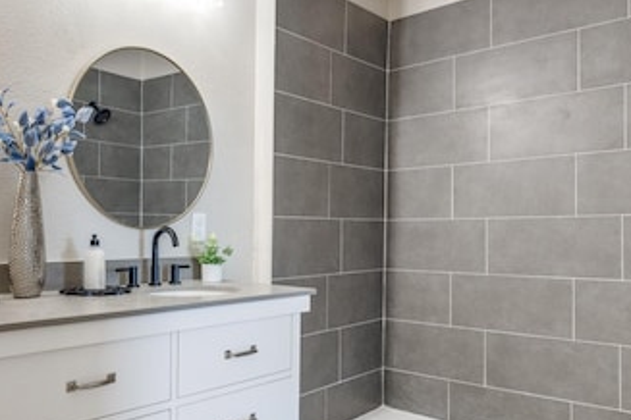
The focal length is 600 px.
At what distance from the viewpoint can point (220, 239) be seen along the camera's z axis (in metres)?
2.51

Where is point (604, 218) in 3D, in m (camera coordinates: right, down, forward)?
(1.23, 0.05, 2.81)

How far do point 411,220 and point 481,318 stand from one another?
2.02ft

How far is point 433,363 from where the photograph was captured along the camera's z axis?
3.21m

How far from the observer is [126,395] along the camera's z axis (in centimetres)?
148

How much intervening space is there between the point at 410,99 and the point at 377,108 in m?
0.18

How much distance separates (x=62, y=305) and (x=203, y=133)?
1.11 m

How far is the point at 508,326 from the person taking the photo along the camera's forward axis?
3.02 m

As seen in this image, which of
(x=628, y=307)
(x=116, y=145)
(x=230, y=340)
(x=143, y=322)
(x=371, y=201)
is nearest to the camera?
(x=143, y=322)

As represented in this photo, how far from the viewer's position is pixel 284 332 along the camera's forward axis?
2040 millimetres

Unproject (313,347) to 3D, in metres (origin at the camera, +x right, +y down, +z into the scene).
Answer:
(-0.02, 0.66, 2.83)

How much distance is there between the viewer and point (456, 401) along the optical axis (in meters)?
3.13

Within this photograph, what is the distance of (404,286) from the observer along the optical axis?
3.32 meters

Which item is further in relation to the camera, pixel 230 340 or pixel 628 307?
pixel 628 307

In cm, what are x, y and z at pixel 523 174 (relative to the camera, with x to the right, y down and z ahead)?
(96, -16, 301)

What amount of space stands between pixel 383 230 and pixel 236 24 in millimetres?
1403

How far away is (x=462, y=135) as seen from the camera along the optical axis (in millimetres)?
3186

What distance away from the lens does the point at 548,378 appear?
2.91 meters

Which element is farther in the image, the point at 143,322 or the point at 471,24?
the point at 471,24

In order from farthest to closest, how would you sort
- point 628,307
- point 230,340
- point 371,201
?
point 371,201 → point 628,307 → point 230,340

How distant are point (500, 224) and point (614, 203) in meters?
0.48

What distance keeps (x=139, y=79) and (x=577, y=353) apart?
2.25m

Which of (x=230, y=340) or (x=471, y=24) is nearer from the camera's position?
(x=230, y=340)
